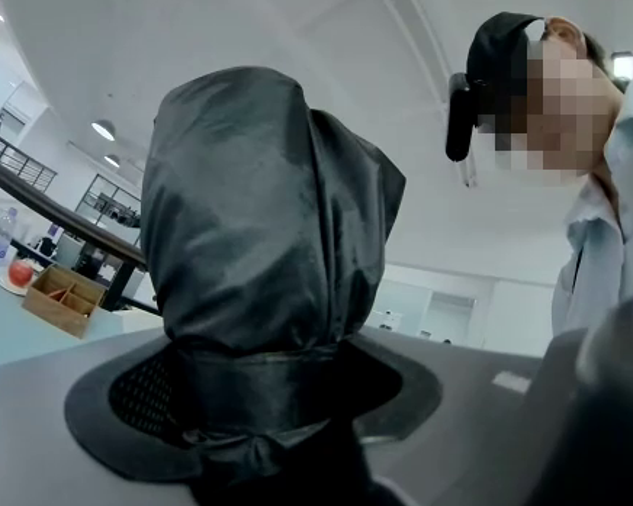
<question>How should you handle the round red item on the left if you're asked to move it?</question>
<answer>Grip it gently around its sides so it doesn't get bruised or roll away.</answer>
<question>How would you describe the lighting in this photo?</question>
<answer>Bright, cool indoor lighting.</answer>
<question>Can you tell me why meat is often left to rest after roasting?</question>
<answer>Resting lets the juices settle back through the meat, so less runs out when it's carved.</answer>
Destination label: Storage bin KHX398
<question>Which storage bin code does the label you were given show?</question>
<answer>The label shows storage bin code KHX398.</answer>
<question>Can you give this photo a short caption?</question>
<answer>A shiny black fabric item with a wide rim sits on a grey surface while a person leans in nearby.</answer>
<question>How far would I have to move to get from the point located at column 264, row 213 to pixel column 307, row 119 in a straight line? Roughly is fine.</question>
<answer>5 cm</answer>
